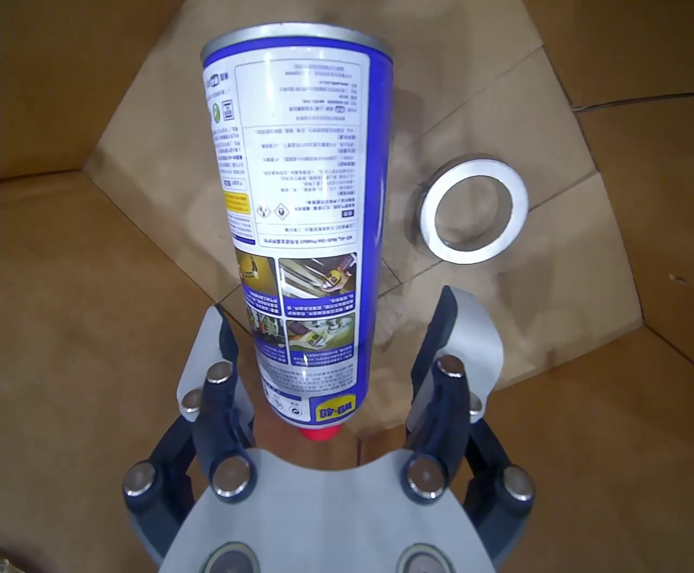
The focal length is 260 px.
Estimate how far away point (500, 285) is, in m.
0.15
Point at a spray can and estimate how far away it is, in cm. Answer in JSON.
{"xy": [304, 216], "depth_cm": 7.5}
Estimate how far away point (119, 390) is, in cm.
11.4
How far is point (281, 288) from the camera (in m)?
0.09
